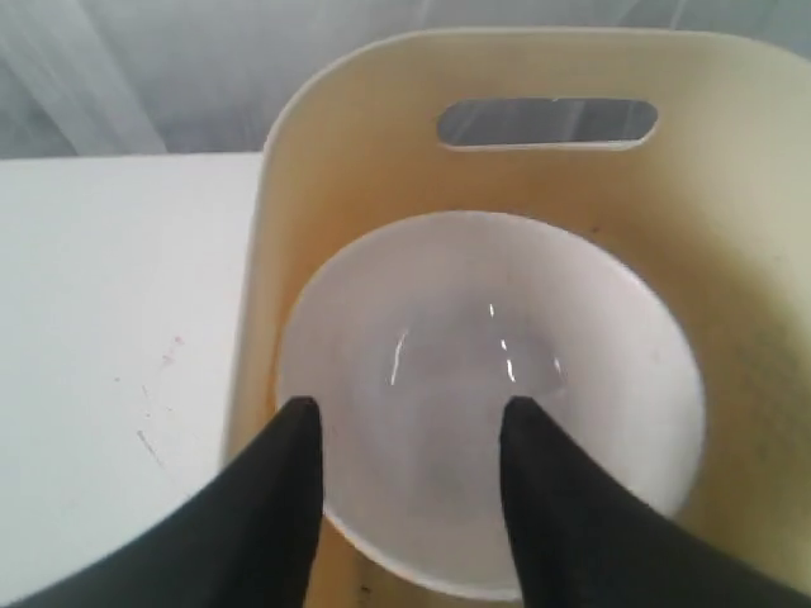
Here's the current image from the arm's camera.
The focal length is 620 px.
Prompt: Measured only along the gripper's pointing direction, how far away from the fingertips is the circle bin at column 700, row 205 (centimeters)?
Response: 12

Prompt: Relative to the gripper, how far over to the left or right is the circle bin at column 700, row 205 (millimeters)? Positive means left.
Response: -107

